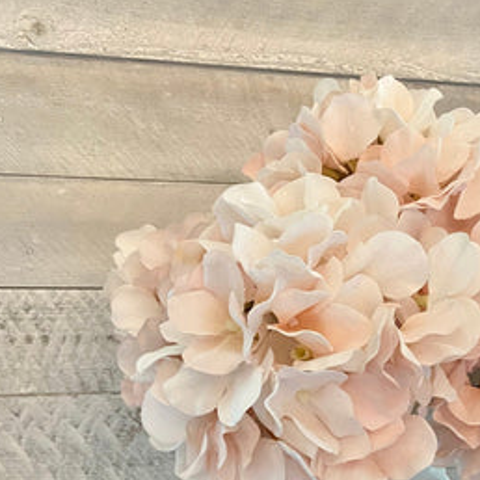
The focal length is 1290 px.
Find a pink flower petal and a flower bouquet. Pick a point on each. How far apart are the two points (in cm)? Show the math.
Pink flower petal: pixel (391, 263), depth ≈ 61.4 cm
Flower bouquet: pixel (399, 367), depth ≈ 61.7 cm
Gap in the image plane ≈ 5.0 cm
Depth gap = 61.7 - 61.4 = 0.3 cm
Distance = sqrt(gap in the image plane^2 + depth gap^2) = sqrt(5.0^2 + 0.3^2) = 5.0 cm
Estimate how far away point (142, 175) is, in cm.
82.8
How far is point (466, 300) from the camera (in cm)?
61.7
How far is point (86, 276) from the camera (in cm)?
83.0
